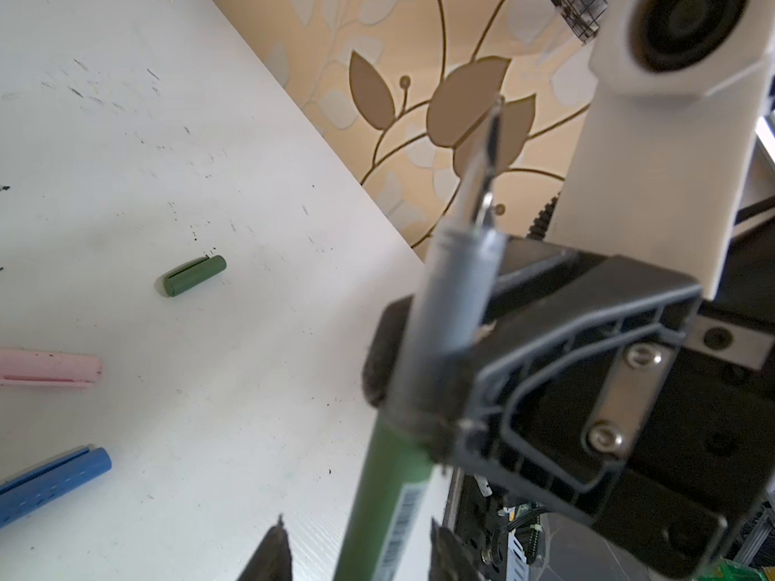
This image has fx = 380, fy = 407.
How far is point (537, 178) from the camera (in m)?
0.561
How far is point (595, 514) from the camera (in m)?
0.100
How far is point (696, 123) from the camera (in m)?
0.097
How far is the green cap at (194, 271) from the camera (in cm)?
31.2
